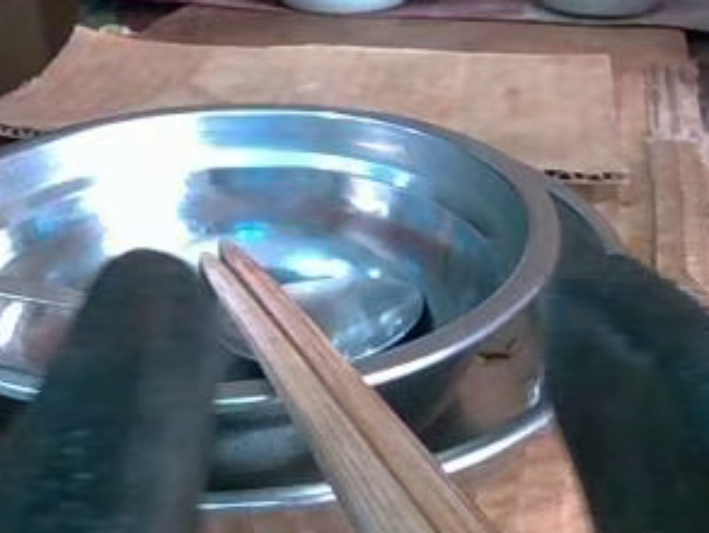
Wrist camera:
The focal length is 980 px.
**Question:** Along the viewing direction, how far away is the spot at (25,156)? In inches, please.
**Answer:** 9.4 in

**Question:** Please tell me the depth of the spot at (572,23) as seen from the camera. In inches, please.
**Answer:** 20.2 in

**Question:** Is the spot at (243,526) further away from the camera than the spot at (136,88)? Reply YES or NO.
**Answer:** NO

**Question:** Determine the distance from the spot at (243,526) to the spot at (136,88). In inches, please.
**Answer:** 11.2 in

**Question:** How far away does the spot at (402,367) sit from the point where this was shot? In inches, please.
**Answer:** 6.2 in

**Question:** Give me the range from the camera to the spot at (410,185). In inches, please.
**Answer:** 9.6 in

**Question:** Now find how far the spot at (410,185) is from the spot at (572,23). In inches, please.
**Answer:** 12.0 in

